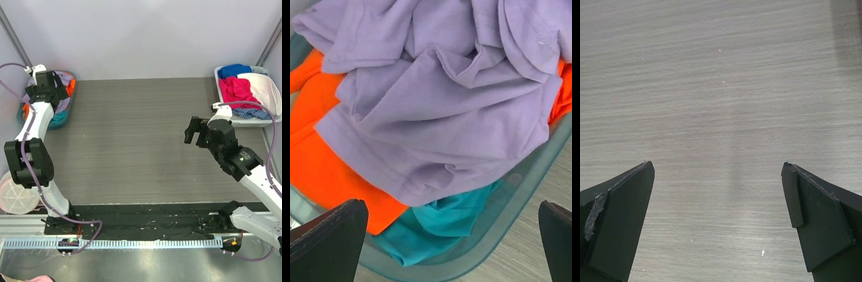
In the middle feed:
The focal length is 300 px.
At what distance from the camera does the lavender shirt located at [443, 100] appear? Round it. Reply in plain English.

Roughly 19cm from the viewpoint.

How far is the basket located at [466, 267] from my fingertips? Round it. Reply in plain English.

Estimated at 11cm.

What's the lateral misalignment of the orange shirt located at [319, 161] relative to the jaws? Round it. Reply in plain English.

10cm left to line up with the orange shirt located at [319, 161].

